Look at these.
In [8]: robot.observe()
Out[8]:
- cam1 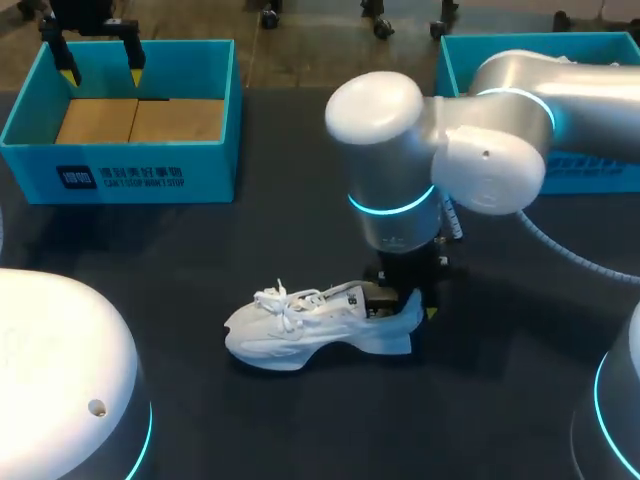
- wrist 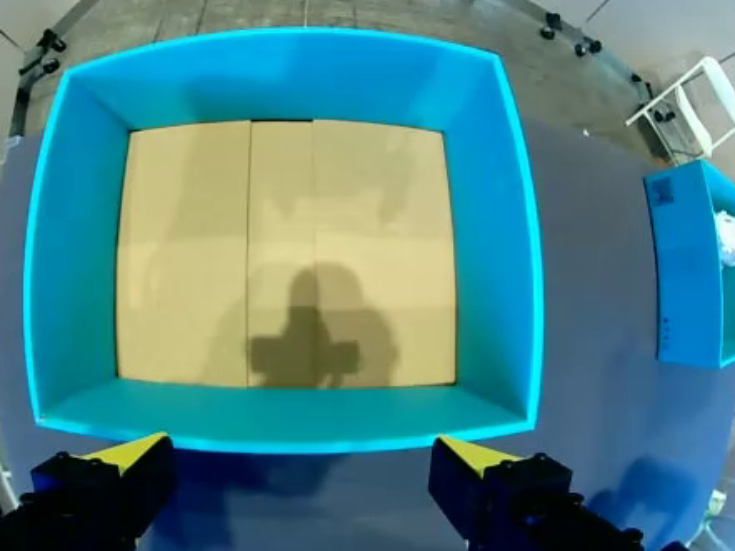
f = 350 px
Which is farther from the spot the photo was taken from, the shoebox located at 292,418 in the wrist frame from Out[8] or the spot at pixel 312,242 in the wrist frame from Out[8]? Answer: the spot at pixel 312,242 in the wrist frame from Out[8]
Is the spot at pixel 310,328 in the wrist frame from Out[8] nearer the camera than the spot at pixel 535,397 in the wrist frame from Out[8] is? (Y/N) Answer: N
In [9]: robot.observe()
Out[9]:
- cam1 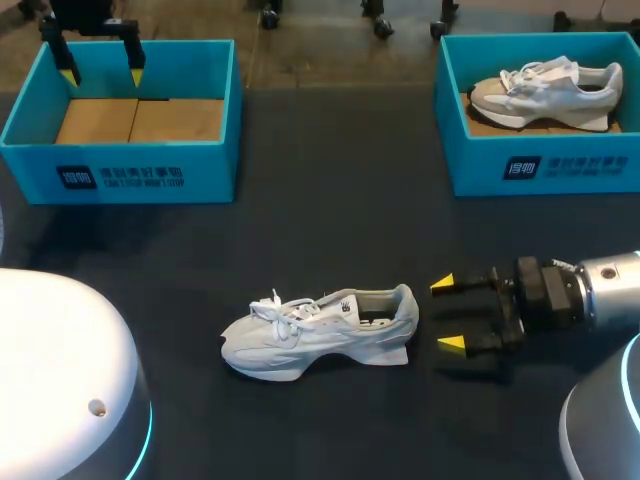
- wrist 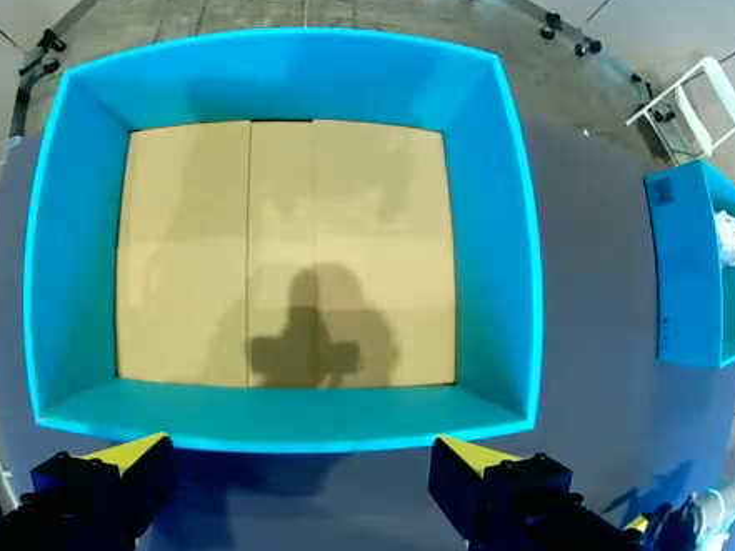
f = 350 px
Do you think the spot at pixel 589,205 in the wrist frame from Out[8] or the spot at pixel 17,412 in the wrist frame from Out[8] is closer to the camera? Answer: the spot at pixel 17,412 in the wrist frame from Out[8]
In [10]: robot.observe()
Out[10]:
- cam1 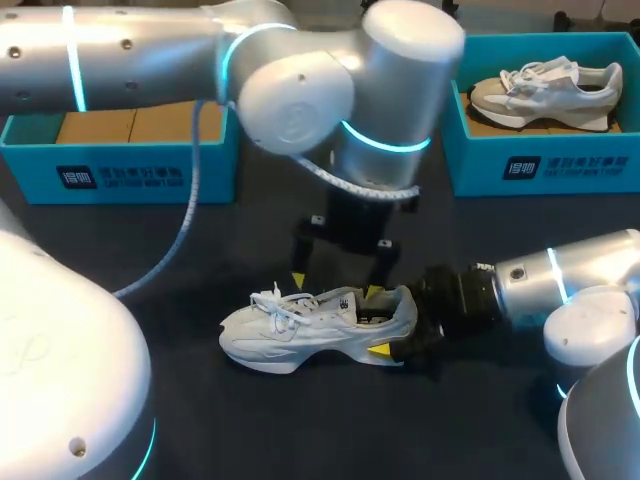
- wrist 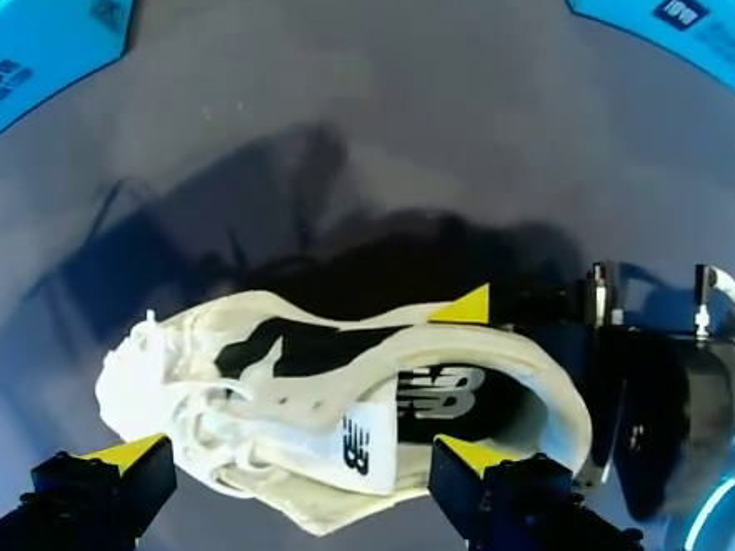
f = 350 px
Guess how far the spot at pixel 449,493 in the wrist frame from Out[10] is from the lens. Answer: 8.9 cm
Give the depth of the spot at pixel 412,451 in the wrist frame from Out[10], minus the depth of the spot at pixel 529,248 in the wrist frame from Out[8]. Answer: -7.2 cm
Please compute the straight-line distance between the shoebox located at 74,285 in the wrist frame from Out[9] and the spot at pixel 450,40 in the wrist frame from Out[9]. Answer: 169.6 cm
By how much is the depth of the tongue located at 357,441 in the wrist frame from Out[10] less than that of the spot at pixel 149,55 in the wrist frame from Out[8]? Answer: 7.7 cm
